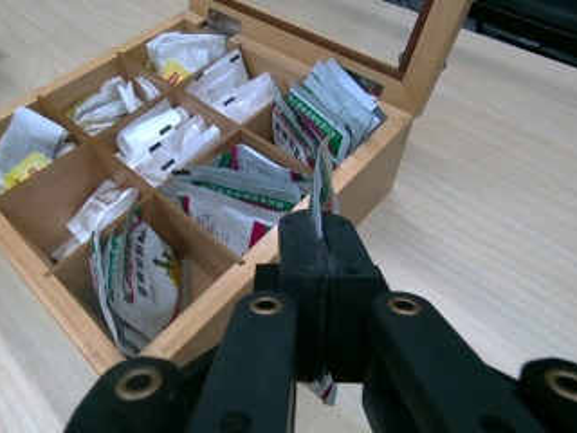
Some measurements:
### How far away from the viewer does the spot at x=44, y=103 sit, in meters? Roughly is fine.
0.28 meters.

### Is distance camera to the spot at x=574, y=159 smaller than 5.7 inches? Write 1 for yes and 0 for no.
0

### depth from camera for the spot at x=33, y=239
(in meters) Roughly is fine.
0.25 meters.

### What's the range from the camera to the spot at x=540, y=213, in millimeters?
302 millimeters.

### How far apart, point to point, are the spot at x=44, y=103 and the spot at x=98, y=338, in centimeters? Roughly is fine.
19 centimeters.

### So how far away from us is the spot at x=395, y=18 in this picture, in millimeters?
472 millimeters.

